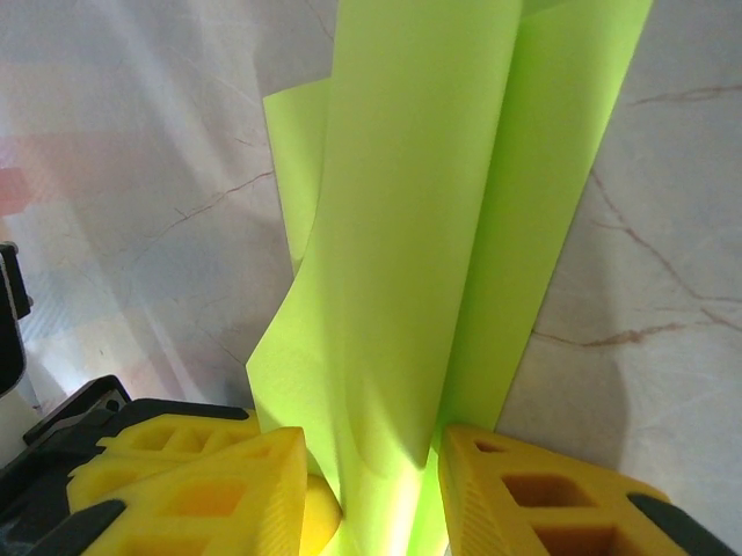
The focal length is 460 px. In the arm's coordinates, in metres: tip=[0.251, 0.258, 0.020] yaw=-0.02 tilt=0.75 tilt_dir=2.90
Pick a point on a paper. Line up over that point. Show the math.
Paper: at (351, 365)
Where the gripper would land: (376, 448)
Gap right in the picture ≈ -0.007 m
Gap up in the picture ≈ 0.016 m
Picture right, in the arm's axes = (cos(yaw), sin(yaw)) = (cos(-0.02), sin(-0.02)) = (1.000, -0.020)
Picture up, in the arm's axes = (-sin(yaw), cos(yaw)) = (0.020, 1.000)
Move = gap right * picture right + gap up * picture up = -0.007 * (1.000, -0.020) + 0.016 * (0.020, 1.000) = (-0.007, 0.016) m
New position = tip + move = (0.251, 0.258) + (-0.007, 0.016) = (0.244, 0.274) m
Length of the move = sqrt((-0.007)^2 + 0.016^2) = 0.017 m
Lined up already (within 0.02 m)? 0.017 < 0.02, so yes
